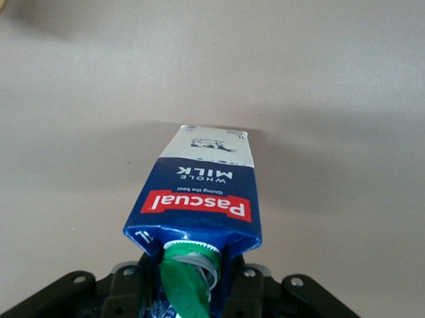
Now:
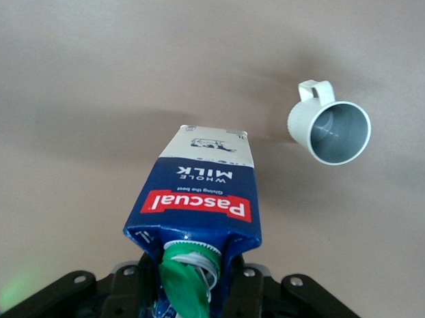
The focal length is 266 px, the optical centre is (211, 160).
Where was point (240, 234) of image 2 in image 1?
moved
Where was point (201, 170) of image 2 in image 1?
moved
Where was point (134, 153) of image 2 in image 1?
[346, 233]
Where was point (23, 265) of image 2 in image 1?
out of view
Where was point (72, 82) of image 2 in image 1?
[283, 179]
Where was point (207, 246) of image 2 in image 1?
moved
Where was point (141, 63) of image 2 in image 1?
[352, 147]
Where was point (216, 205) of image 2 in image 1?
moved
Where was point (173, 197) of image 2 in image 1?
moved
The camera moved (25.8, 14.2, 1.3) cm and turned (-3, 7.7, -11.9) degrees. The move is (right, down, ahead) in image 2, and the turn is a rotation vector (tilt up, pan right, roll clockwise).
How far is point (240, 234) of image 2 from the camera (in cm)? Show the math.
Same point in image 1: it moved, so can't triangulate
Depth by eye ≈ 11.8 cm
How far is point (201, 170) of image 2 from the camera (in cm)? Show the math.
Same point in image 1: it moved, so can't triangulate
Depth by eye ≈ 16.7 cm
